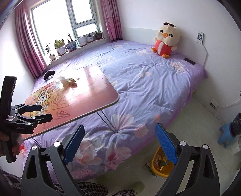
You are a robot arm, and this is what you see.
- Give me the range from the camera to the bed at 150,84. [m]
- ~0.689 m
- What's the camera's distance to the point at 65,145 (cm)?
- ~7.0 cm
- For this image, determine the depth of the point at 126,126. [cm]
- ~48.1 cm
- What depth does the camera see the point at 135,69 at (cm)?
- ~89.1 cm
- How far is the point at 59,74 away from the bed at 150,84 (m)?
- ~1.307 m
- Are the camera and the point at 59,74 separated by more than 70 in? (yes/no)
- No
